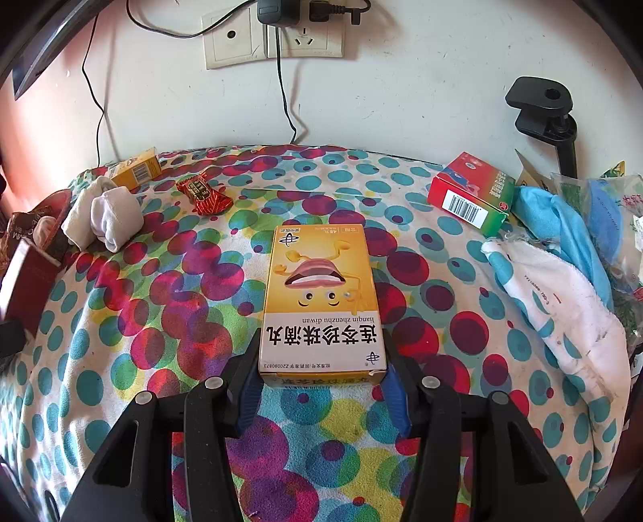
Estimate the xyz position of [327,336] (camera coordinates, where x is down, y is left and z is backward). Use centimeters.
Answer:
(2.6, -0.2, -9.8)

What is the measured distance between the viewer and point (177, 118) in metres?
0.267

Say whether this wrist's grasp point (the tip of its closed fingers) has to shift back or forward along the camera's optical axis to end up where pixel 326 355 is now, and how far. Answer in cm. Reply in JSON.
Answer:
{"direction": "back", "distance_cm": 3.6}

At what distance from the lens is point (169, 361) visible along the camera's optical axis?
0.379 ft

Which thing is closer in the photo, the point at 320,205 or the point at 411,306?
the point at 411,306

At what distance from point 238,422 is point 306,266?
77 millimetres

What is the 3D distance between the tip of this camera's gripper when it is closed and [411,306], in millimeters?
56

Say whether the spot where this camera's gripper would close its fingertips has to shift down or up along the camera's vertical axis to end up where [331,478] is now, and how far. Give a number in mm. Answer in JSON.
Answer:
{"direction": "down", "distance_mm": 56}

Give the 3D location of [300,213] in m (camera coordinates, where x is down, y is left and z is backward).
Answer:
(-0.047, 0.016, -0.194)

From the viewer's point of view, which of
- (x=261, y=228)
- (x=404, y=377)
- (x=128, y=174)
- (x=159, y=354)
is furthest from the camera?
(x=128, y=174)

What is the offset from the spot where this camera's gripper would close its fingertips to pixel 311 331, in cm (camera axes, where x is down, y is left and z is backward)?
(-1.2, 0.5, 3.0)

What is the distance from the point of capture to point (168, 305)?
139 millimetres

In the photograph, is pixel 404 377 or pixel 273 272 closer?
pixel 404 377

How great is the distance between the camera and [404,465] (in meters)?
0.085

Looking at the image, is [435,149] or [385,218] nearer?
[385,218]

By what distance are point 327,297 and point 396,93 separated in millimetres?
251

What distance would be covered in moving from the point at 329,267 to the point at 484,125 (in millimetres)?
276

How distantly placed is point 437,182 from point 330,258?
134 mm

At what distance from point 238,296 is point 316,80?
0.818ft

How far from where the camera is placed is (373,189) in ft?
0.712

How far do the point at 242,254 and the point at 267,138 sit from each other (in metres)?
0.206

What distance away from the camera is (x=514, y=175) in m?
0.245

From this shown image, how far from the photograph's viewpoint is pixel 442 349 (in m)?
0.122

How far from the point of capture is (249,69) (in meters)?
0.213

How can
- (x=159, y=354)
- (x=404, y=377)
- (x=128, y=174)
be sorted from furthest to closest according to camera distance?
(x=128, y=174), (x=159, y=354), (x=404, y=377)

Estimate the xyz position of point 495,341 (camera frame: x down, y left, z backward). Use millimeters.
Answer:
(43, -109, -122)

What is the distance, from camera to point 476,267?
15.9 cm
